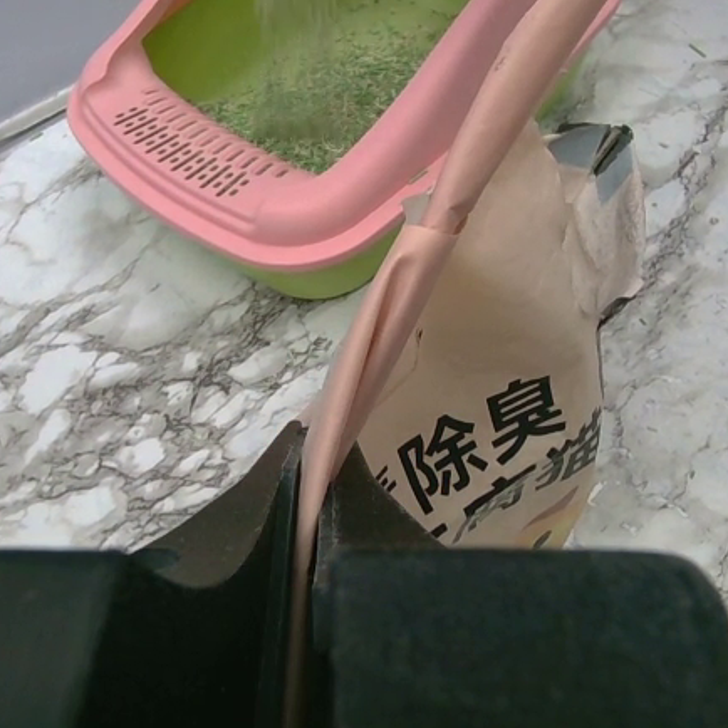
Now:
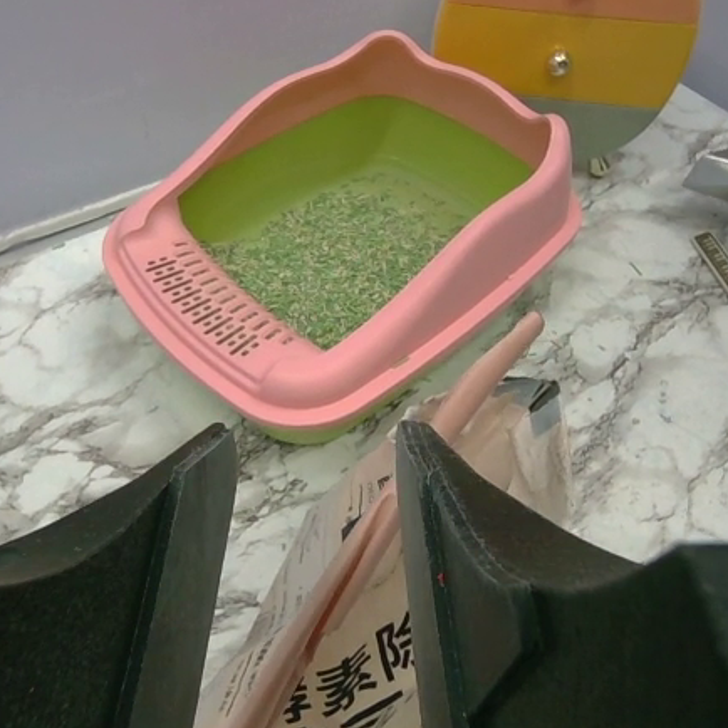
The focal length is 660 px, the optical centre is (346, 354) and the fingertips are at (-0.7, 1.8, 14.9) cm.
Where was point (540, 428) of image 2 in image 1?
[608, 191]
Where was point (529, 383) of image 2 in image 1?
[591, 132]
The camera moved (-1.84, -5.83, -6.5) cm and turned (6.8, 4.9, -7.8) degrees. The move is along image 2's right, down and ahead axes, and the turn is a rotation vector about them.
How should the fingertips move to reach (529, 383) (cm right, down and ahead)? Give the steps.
Same point in image 1: (591, 132)
Lens distortion: small
Corrected for the turn = (591, 132) rotated by (-6.8, -4.9, 7.8) degrees = (544, 250)
Disparity in y = 250 − 383 = -133 px
Pixels from centre = 250 − 354 = -104 px
Depth = (focal length × move down − pixels from centre × move ahead) / disparity = (660 × (-5.83) − (-104) × (-6.5)) / (-133) = (-3847.8 − 676) / (-133) = -4523.8 / (-133) = 34.0 cm
Right of the camera = (x − centre x) × depth / focal length = (529 − 346) × 34.0 / 660 = 9.4 cm
Down from the camera = (y − centre y) × depth / focal length = (383 − 354) × 34.0 / 660 = 1.5 cm
From the fingertips = (right, down, depth) − fingertips = (9.4, 1.5, 34.0) − (-0.7, 1.8, 14.9) = (10.1, -0.3, 19.1) cm
Is that point where the fingertips would close? no
